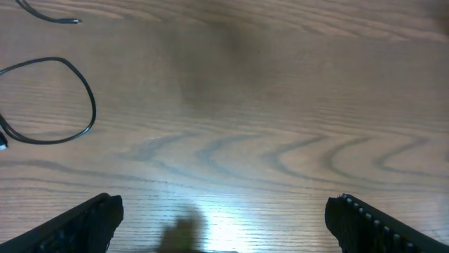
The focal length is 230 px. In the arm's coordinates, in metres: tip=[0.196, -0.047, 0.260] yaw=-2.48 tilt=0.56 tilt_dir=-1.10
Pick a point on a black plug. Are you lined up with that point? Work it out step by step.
Black plug: pixel (3, 141)
Going straight down, the gripper lands at: (205, 163)
Gap right in the picture: about -0.295 m
Gap up in the picture: about 0.031 m
Picture right, in the arm's axes = (cos(yaw), sin(yaw)) = (cos(-2.48), sin(-2.48)) = (-0.789, -0.614)
Picture up, in the arm's axes = (-sin(yaw), cos(yaw)) = (0.614, -0.789)
Move = gap right * picture right + gap up * picture up = -0.295 * (-0.789, -0.614) + 0.031 * (0.614, -0.789) = (0.252, 0.157) m
Goal = tip + move = (0.196, -0.047) + (0.252, 0.157) = (0.448, 0.110) m
Length of the move = sqrt(0.252^2 + 0.157^2) = 0.297 m
Lined up (within 0.02 m)? 0.297 >= 0.02, so no
